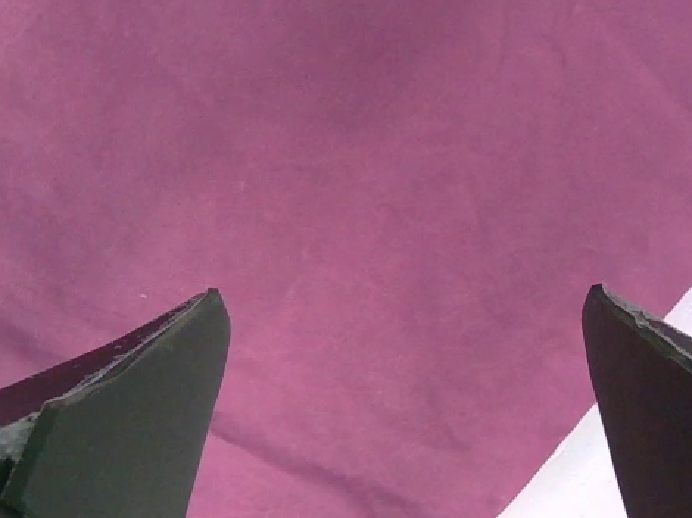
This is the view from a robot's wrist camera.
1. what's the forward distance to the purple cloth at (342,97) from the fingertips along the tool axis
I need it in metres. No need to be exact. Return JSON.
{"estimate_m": 0.12}
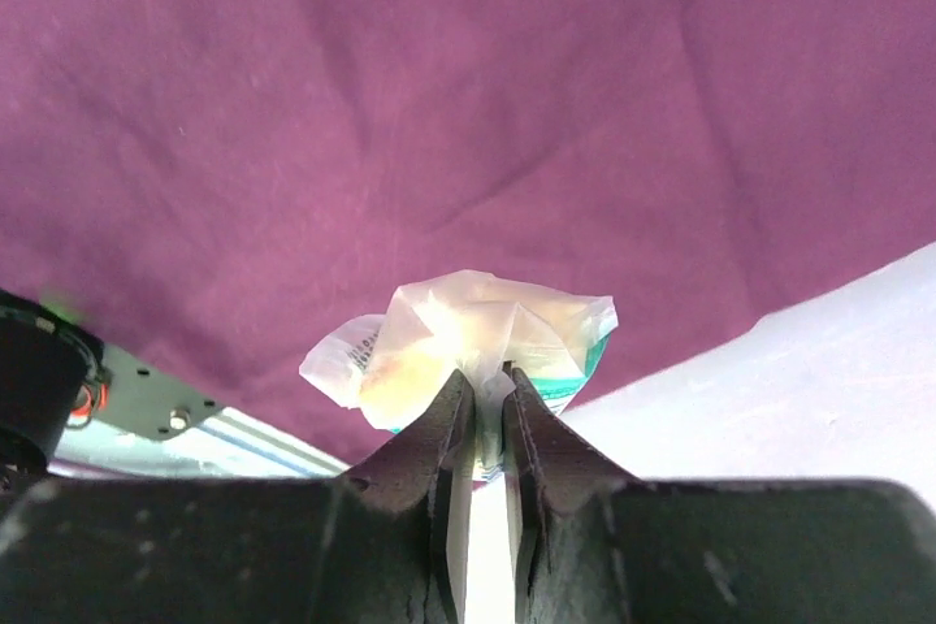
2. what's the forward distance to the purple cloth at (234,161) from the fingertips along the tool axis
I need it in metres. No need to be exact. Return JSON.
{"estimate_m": 0.10}
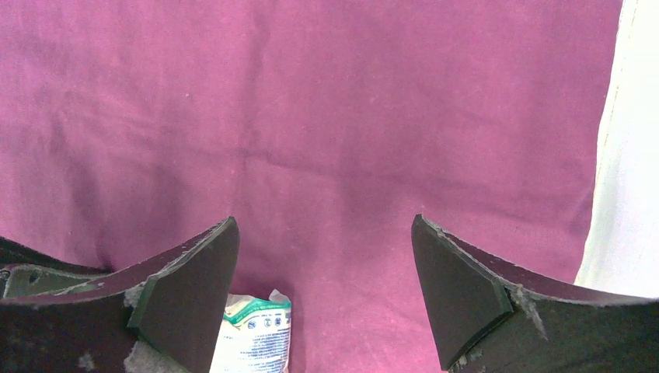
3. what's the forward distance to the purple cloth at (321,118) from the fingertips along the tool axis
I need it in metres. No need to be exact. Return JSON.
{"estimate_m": 0.10}
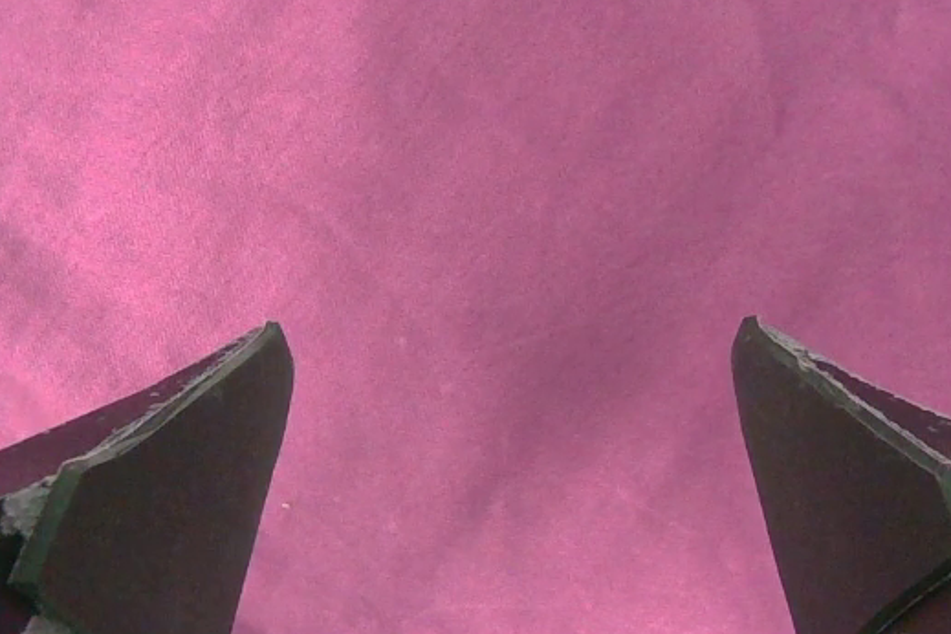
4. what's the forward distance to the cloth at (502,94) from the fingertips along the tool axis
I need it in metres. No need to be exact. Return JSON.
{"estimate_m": 0.09}
